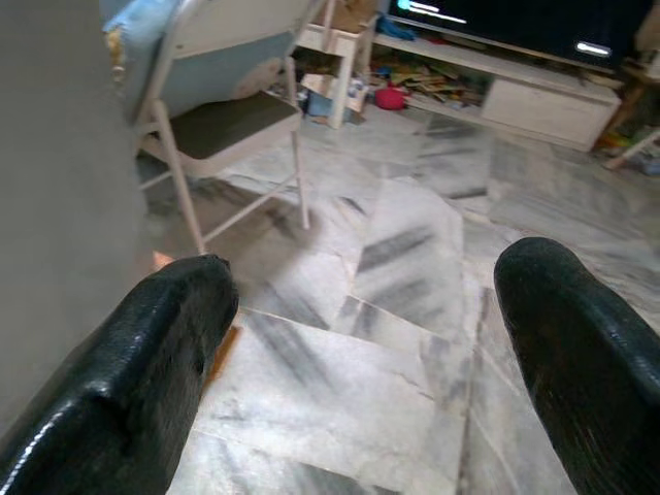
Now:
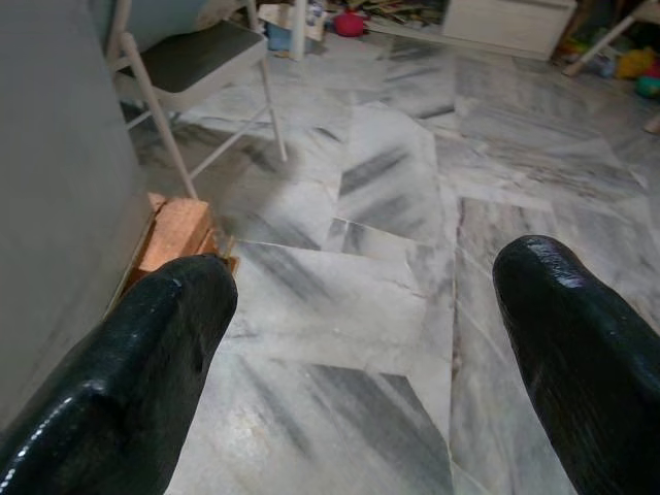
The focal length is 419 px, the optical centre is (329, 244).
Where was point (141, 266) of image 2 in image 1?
hidden
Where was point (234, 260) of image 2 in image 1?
[236, 330]
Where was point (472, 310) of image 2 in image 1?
[486, 422]
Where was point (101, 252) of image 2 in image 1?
[87, 322]
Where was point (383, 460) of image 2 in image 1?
out of view
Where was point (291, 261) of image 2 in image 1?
[295, 338]
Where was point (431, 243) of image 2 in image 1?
[448, 337]
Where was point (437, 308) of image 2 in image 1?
[447, 415]
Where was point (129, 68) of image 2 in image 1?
[156, 133]
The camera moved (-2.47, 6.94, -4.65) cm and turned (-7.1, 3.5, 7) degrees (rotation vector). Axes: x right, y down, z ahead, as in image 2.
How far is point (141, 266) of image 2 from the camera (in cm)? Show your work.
In image 1: hidden, so can't triangulate
Depth ≈ 77.2 cm
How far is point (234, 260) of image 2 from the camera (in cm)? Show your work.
In image 1: (236, 330)
Lens distortion: small
Corrected for the turn = (236, 330) rotated by (7.1, -3.5, -7) degrees = (219, 290)
Shift in y = 290 - 260 = 30 px
Pixels from centre = 290 - 244 = 46 px
Depth = (focal length * move down - pixels from centre * move ahead) / shift = (419 * 6.94 - 46 * (-4.65)) / 30 = (2907.86 - (-213.9)) / 30 = 3121.76 / 30 = 104.1 cm
